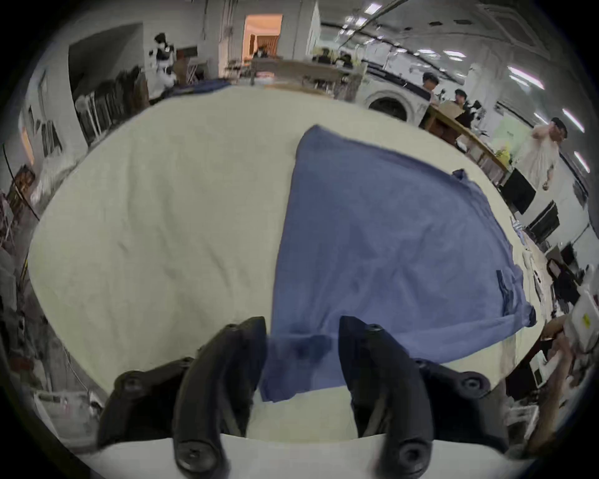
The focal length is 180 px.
Between pixel [373, 185] and pixel [320, 227], the one lying at greater depth is pixel [373, 185].
The estimated depth of pixel [222, 104] from the camera is 42.5 centimeters.
As far as I can tell, pixel [236, 105] is 42.4 centimeters from the camera.
